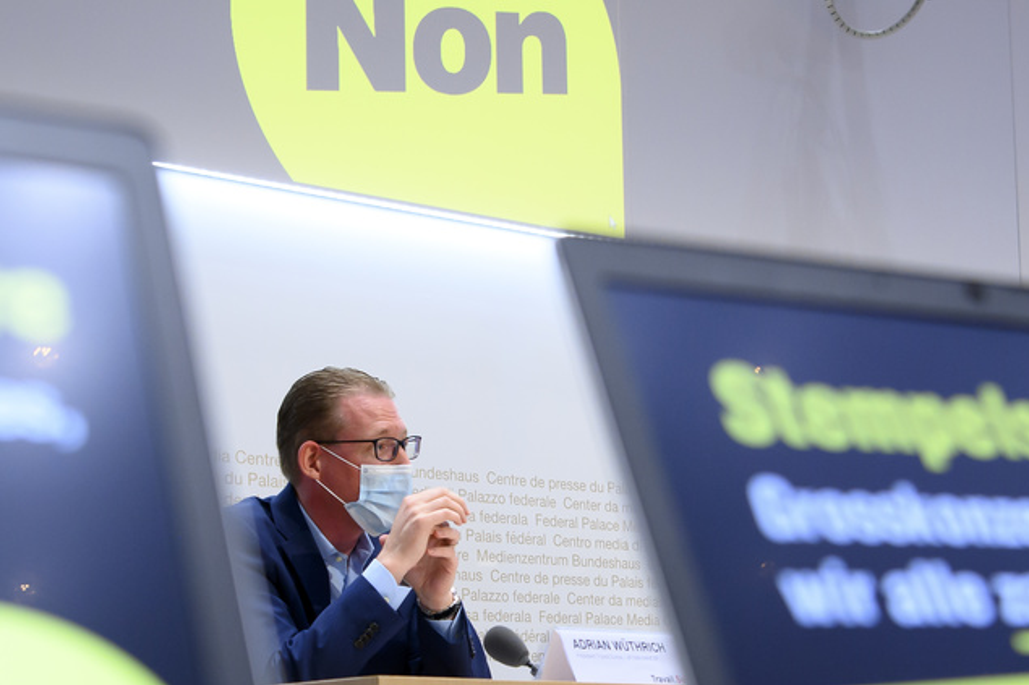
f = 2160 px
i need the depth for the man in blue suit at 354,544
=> 487 centimetres
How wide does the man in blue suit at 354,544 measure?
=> 49 centimetres
